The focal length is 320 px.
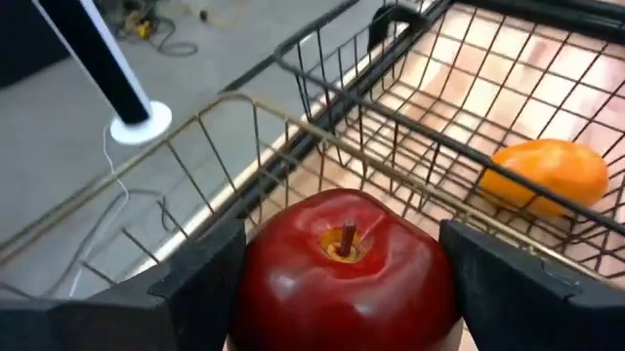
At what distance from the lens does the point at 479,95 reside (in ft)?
1.26

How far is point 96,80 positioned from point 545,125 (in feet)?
4.94

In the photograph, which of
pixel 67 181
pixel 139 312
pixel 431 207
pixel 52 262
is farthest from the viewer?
pixel 67 181

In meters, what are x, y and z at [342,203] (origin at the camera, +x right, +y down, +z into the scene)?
(0.009, 0.008, 0.104)

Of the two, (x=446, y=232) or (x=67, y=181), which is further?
(x=67, y=181)

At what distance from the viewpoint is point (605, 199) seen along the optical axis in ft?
0.95

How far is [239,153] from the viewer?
1380 mm

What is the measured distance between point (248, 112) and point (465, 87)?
1.26 m

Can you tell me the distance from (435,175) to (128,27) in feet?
8.17

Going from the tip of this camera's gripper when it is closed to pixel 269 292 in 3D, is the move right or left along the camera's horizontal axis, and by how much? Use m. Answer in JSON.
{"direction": "left", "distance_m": 0.022}

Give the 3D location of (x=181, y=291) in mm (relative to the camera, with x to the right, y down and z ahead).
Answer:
(-27, 23, 63)

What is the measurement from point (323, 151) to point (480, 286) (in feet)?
0.85

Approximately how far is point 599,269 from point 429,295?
0.878 feet

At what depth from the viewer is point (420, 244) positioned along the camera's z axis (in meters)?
0.09

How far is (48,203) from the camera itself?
129.4 cm

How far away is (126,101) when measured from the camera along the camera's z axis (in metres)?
1.40

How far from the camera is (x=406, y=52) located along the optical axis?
0.42 metres

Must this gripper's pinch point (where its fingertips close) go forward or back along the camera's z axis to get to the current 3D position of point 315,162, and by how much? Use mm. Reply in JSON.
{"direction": "forward", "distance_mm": 218}

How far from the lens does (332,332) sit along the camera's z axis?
7.4 cm

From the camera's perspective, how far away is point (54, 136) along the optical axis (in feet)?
5.00

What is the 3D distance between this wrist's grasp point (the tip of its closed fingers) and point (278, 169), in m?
0.21

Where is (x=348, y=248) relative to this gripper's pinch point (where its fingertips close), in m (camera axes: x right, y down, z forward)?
(0.000, 0.002, -0.016)

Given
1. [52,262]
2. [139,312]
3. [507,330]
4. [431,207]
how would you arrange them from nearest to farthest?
[139,312]
[507,330]
[431,207]
[52,262]

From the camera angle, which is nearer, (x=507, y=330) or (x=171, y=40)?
(x=507, y=330)

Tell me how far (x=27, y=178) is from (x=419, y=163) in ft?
5.66

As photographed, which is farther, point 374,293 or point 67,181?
point 67,181

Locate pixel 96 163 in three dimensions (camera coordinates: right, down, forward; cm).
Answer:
(-98.5, -6.7, 140.8)
